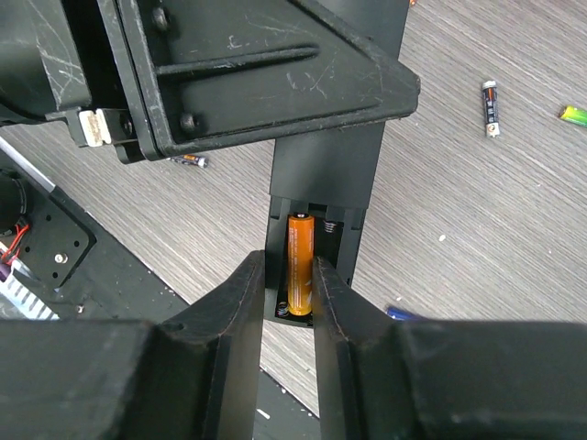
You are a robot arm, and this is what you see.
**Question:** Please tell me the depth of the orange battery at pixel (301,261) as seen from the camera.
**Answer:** It's 13.9 centimeters away.

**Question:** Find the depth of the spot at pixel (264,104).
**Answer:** Estimated at 11.4 centimeters.

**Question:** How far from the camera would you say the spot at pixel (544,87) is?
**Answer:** I'd estimate 27.7 centimeters.

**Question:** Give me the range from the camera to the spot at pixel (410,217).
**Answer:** That's 29.8 centimeters.

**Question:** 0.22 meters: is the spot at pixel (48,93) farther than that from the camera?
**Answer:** no

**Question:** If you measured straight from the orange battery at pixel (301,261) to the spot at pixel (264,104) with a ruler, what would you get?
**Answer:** The distance is about 5.9 centimeters.

